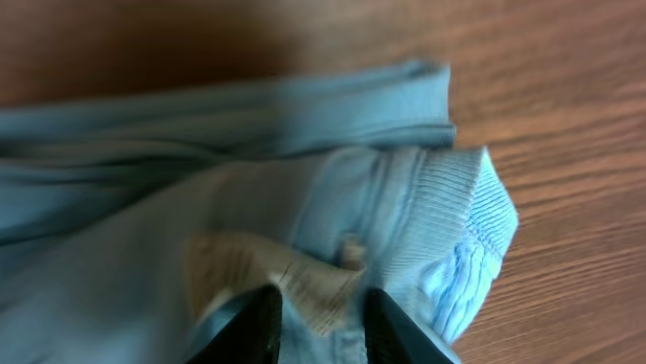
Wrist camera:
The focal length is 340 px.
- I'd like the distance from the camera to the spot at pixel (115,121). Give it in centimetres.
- 10.1 cm or so.
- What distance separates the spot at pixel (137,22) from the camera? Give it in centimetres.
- 9.3 cm from the camera.
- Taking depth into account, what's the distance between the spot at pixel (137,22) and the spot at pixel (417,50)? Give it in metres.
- Close to 0.084 m.
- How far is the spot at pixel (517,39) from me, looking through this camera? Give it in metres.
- The spot at pixel (517,39) sits about 0.117 m away.
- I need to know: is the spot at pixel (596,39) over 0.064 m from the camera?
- yes
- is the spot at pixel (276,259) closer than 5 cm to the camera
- no
